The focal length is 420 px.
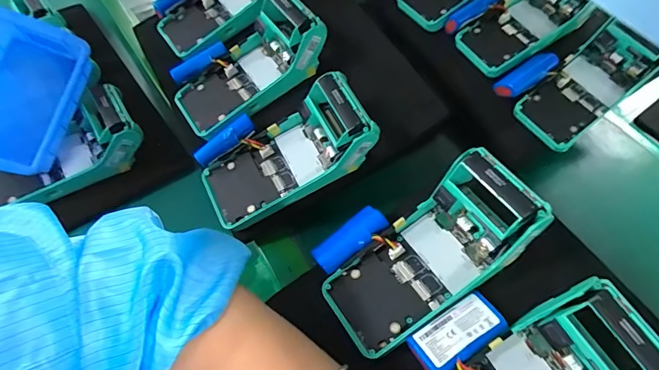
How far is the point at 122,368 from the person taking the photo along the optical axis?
22.1 centimetres

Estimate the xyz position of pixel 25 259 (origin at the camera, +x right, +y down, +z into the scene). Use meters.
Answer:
(-0.153, 0.038, 0.213)

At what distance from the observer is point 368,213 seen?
356 millimetres

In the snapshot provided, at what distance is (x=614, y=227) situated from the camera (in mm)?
539

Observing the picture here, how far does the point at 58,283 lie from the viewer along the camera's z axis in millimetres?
214

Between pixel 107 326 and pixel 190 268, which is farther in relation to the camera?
pixel 190 268

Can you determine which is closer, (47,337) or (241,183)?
(47,337)

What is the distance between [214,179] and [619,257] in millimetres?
508

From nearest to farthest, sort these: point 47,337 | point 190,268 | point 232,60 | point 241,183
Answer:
point 47,337 → point 190,268 → point 241,183 → point 232,60

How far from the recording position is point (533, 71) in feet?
1.578

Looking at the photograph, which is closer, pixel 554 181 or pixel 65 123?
pixel 65 123

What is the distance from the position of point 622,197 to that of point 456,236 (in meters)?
0.322

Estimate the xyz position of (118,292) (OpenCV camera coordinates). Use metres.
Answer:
(-0.116, 0.059, 0.231)

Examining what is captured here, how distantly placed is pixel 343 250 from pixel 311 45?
20.8cm

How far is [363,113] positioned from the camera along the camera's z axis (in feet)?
1.195

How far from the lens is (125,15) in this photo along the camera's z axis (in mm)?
584

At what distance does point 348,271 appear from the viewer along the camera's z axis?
34.8 centimetres

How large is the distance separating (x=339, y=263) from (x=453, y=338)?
10.3cm

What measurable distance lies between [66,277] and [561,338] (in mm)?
298

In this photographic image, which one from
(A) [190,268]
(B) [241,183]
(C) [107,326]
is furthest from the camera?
(B) [241,183]

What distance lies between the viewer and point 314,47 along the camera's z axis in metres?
0.425

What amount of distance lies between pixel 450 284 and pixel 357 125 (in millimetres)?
150

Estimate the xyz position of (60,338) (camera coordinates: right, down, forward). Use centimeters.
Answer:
(-13.2, 7.5, 20.7)
